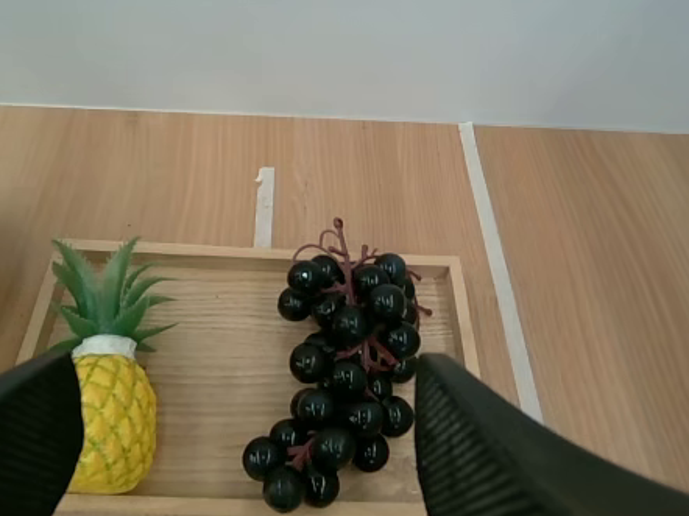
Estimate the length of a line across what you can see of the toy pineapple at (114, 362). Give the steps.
Real span ≈ 12.1 cm
Edge pixels: (110, 258), (120, 492)
Span in the image = sqrt((120 - 110)^2 + (492 - 258)^2) = 234 px
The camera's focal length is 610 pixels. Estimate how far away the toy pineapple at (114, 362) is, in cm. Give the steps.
Depth = focal length * real span / span in the image = 610 * 12.1 / 234 = 31.5 cm
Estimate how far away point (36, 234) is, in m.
0.415
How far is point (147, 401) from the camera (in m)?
0.300
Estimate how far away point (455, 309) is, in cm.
37.0
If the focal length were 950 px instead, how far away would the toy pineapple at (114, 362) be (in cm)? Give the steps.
Depth = focal length * real span / span in the image = 950 * 12.1 / 234 = 49.1 cm
